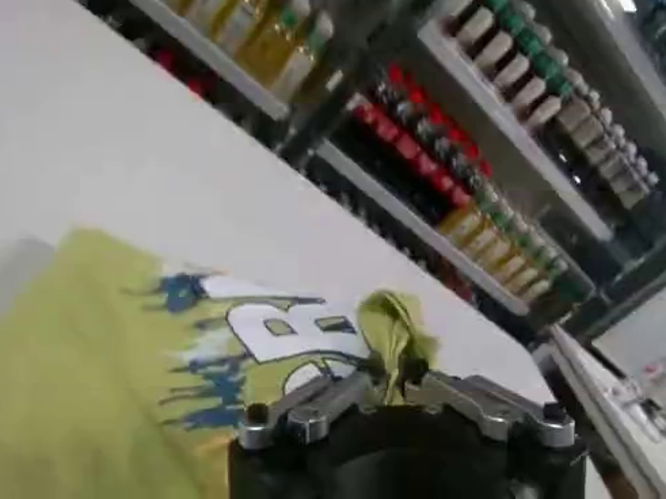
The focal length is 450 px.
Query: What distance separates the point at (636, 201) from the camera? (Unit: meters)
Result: 1.281
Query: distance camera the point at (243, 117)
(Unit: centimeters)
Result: 120.2
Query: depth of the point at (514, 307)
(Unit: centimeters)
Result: 140.4
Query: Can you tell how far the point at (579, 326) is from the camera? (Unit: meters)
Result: 2.410
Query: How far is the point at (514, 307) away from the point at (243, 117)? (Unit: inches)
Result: 39.4
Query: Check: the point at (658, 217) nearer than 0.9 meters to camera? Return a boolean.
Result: False
